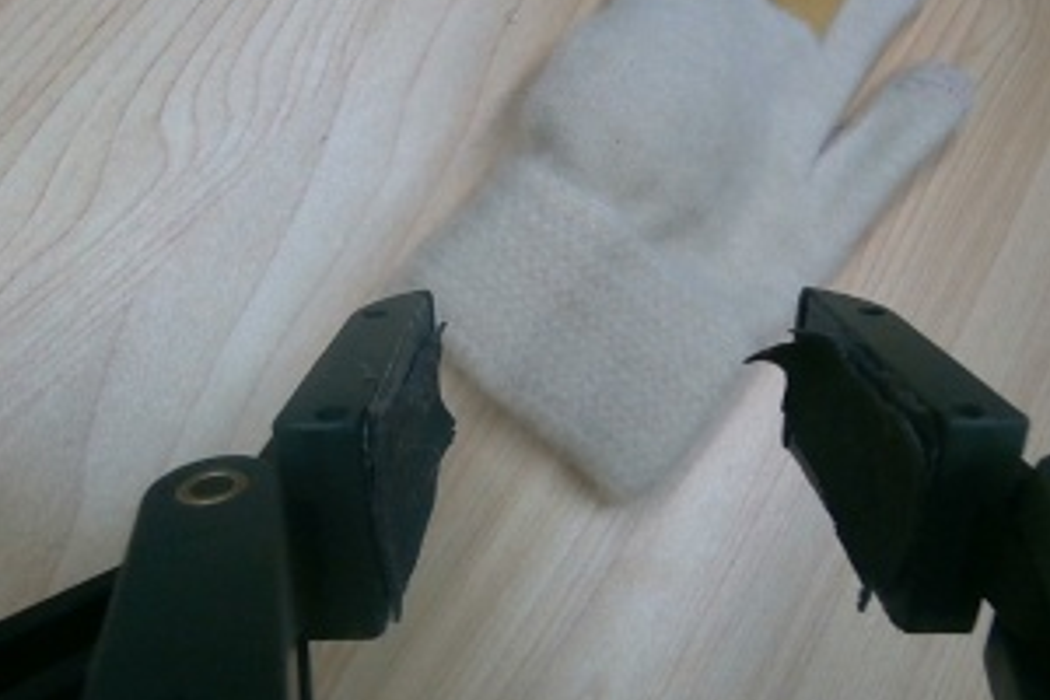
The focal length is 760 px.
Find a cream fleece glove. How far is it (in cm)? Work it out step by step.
Position in the image: (684, 197)
Endpoints: (557, 51), (830, 275)
Span in pixels = sqrt((830 - 557)^2 + (275 - 51)^2) = 353 px
Actual span ≈ 9.0 cm
Distance = focal length * actual span / span in pixels = 760 * 9.0 / 353 = 19.4 cm
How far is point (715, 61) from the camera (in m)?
0.186
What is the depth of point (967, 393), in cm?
8.0
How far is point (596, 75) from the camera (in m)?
0.174
